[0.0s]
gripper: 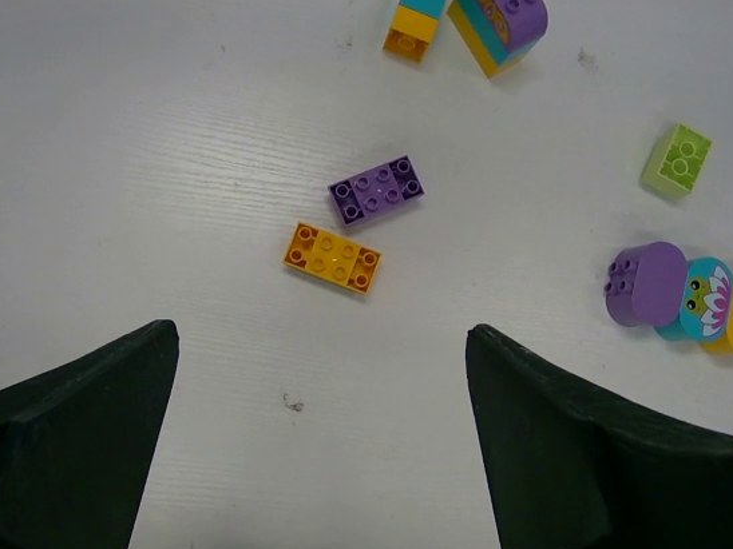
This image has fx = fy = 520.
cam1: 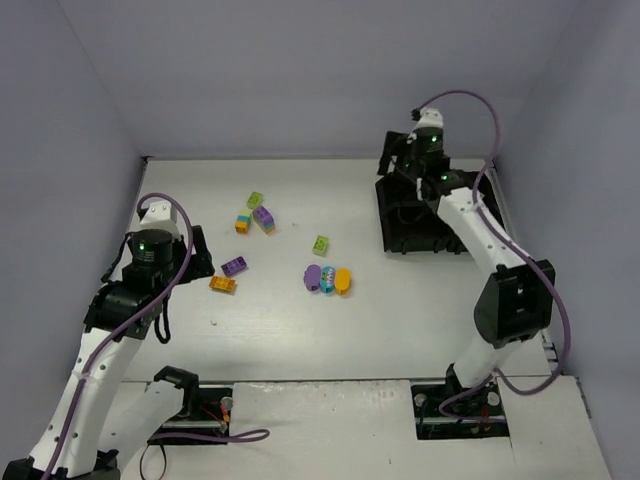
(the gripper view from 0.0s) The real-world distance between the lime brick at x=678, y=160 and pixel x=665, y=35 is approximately 116 mm.
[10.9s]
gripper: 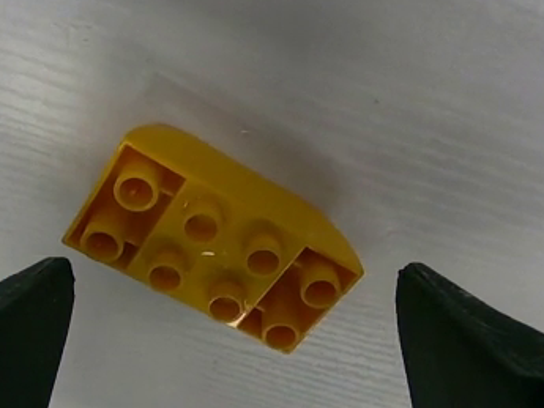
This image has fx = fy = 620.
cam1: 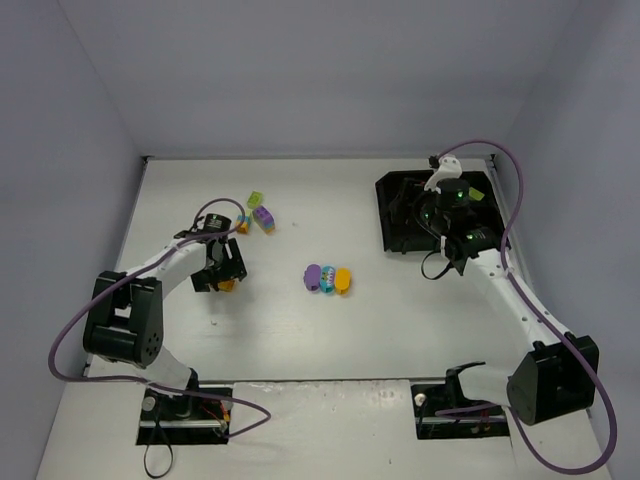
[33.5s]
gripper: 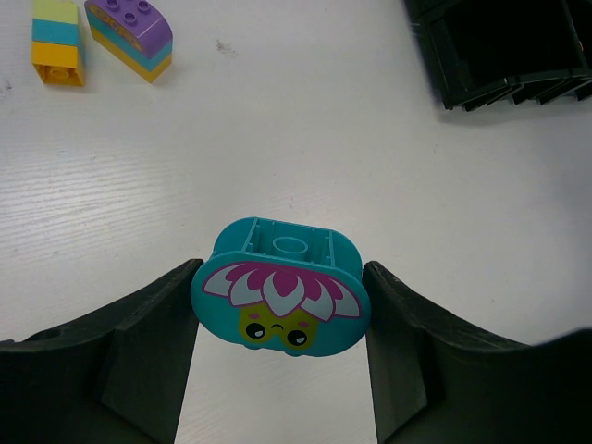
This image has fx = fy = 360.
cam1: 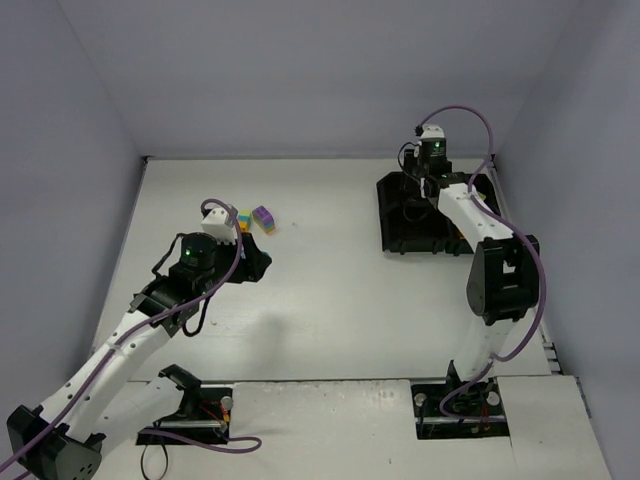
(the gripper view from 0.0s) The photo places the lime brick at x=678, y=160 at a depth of 410 mm.
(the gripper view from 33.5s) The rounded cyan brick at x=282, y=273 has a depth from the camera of 114 mm.
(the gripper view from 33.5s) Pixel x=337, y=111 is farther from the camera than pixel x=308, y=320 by 284 mm.
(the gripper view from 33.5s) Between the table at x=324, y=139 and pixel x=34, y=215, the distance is 277 mm.
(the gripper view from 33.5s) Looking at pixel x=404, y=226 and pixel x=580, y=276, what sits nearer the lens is pixel x=404, y=226.
